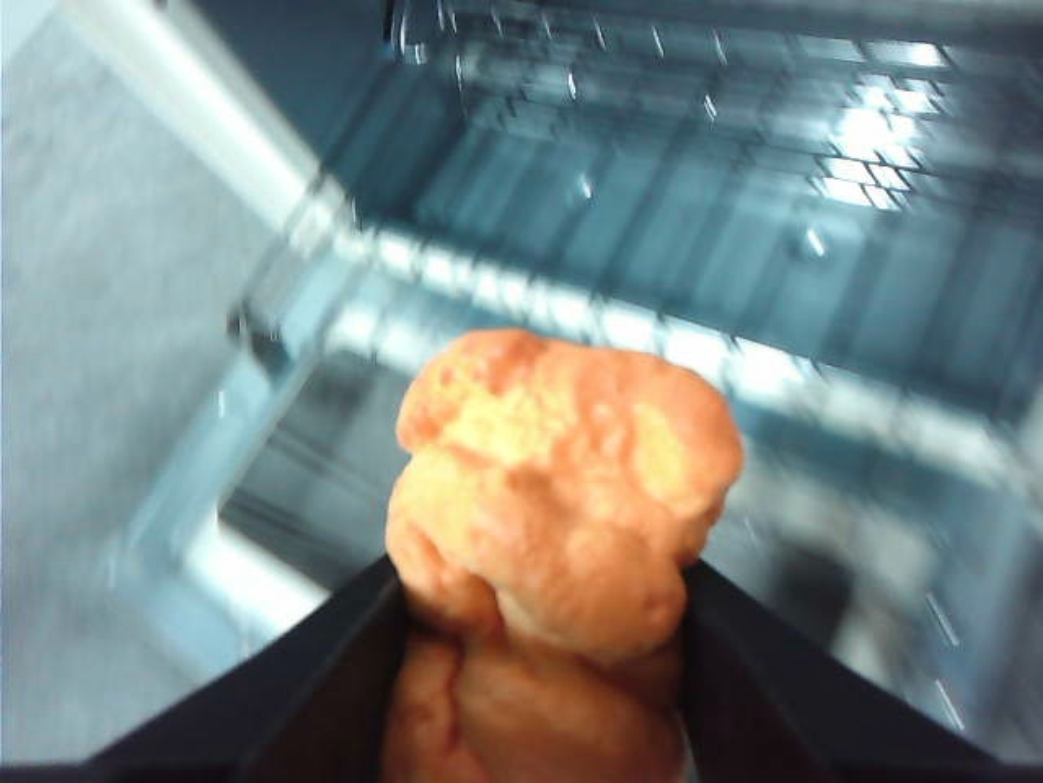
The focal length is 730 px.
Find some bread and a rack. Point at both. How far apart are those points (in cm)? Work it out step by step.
Bread: at (563, 490), depth: about 9.7 cm
Rack: at (685, 147), depth: about 30.9 cm
Gap in the image plane: about 12.9 cm
Depth gap = 30.9 - 9.7 = 21.2 cm
Total distance = sqrt(gap in the image plane^2 + depth gap^2) = sqrt(12.9^2 + 21.2^2) = 24.8 cm
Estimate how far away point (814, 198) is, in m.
0.286
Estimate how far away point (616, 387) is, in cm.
10.4
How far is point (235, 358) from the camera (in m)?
0.376
